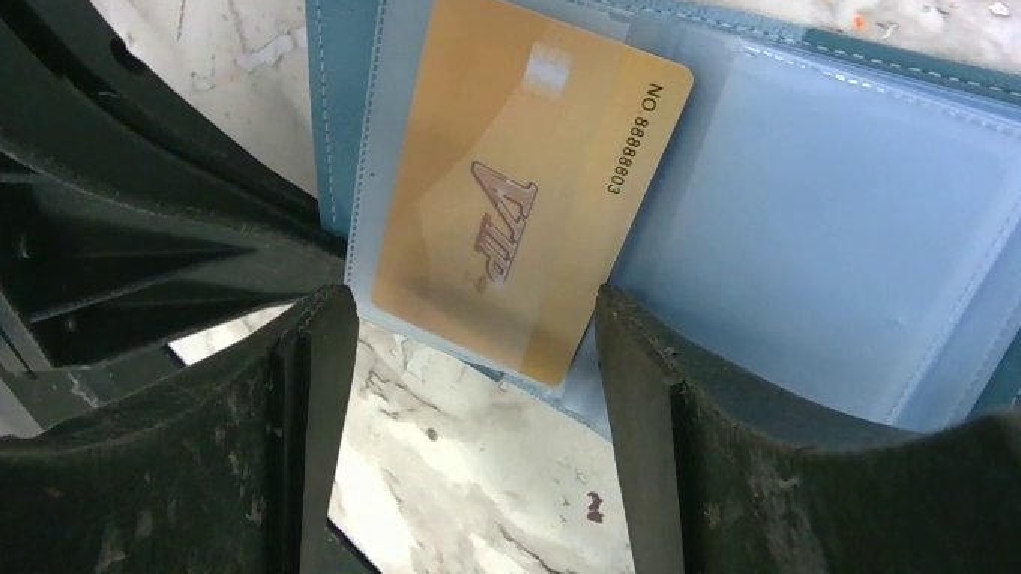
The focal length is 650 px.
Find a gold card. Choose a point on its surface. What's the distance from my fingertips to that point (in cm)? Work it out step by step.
Where the fingertips would meet: pixel (472, 300), depth ≈ 14.9 cm
Gold card: pixel (547, 104), depth ≈ 13.4 cm
Forward = object depth - fingertip depth = 13.4 - 14.9 = -1.5 cm
Right of the fingertips ≈ 1.6 cm
Down from the fingertips ≈ -4.2 cm
Distance = √(forward² + right² + down²) = √((-1.5)² + 1.6² + (-4.2)²) = 4.7 cm
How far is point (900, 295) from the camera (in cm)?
11.7
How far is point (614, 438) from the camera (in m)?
0.124
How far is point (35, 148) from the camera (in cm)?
10.9
